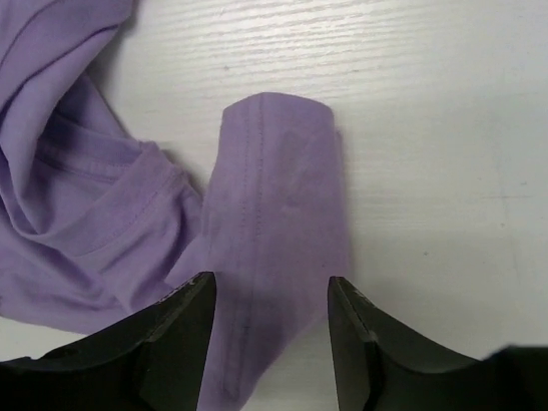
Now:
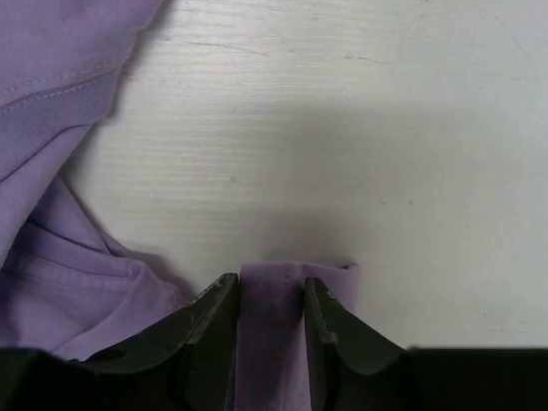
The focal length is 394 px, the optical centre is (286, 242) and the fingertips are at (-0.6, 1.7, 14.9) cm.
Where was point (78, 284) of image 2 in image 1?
[103, 173]
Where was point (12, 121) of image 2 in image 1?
[56, 19]
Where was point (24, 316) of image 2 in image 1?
[60, 198]
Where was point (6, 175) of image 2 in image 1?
[50, 64]
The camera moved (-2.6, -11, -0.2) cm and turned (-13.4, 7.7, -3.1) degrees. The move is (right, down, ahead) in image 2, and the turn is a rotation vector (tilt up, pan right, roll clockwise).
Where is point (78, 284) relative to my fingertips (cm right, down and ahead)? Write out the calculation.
In image 1: (103, 173)
Lens distortion: small
Corrected for the turn = (103, 173) rotated by (13.4, -7.7, 3.1) degrees = (23, 48)
Disparity in y = 48 - 284 = -236 px
Pixels from centre = 48 - 242 = -194 px
Depth = (focal length * move down - pixels from centre * move ahead) / disparity = (394 * (-11) - (-194) * (-0.2)) / (-236) = (-4334 - 38.8) / (-236) = -4372.8 / (-236) = 18.5 cm
Right of the camera = (x - centre x) * depth / focal length = (78 - 286) * 18.5 / 394 = -9.8 cm
Down from the camera = (y - centre y) * depth / focal length = (284 - 242) * 18.5 / 394 = 2.0 cm
Offset = (right, down, depth) - fingertips = (-9.8, 2.0, 18.5) - (-0.6, 1.7, 14.9) = (-9.2, 0.3, 3.6) cm
Would the fingertips close on that exact spot? no
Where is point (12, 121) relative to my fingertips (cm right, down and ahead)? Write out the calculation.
In image 1: (56, 19)
Lens distortion: small
Corrected for the turn = (56, 19) rotated by (13.4, -7.7, 3.1) degrees = (-61, -179)
Disparity in y = -179 - 121 = -300 px
Pixels from centre = -179 - 242 = -421 px
Depth = (focal length * move down - pixels from centre * move ahead) / disparity = (394 * (-11) - (-421) * (-0.2)) / (-300) = (-4334 - 84.2) / (-300) = -4418.2 / (-300) = 14.7 cm
Right of the camera: about -10.4 cm
Down from the camera: about -4.6 cm
Offset = (right, down, depth) - fingertips = (-10.4, -4.6, 14.7) - (-0.6, 1.7, 14.9) = (-9.8, -6.3, -0.2) cm
Would the fingertips close on that exact spot? no
